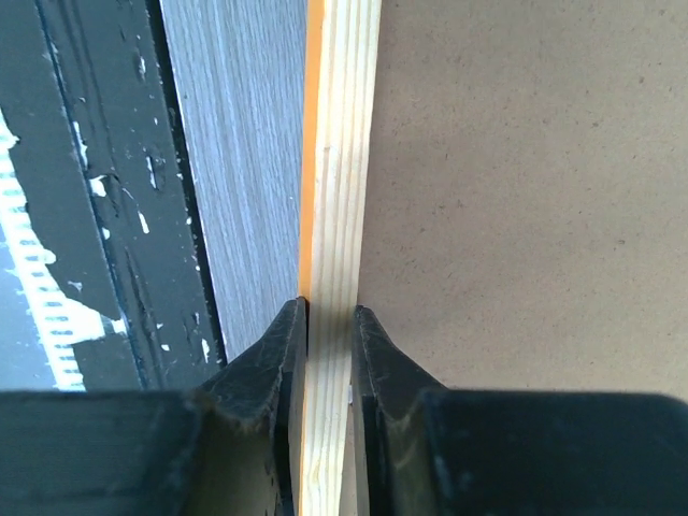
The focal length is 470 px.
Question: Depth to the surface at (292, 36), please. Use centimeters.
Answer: Around 24.3 centimeters.

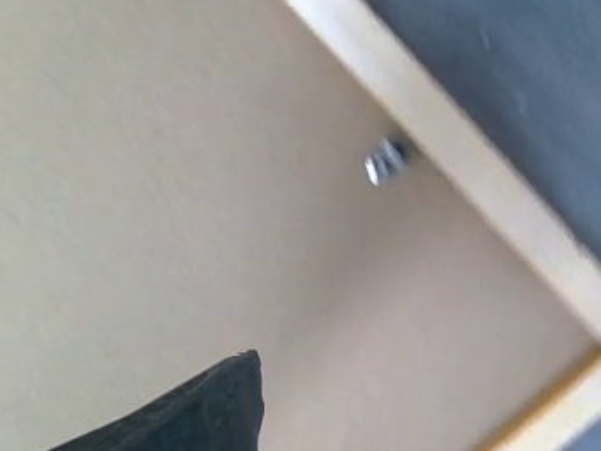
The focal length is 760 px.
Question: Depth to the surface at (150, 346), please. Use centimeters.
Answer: Around 25.4 centimeters.

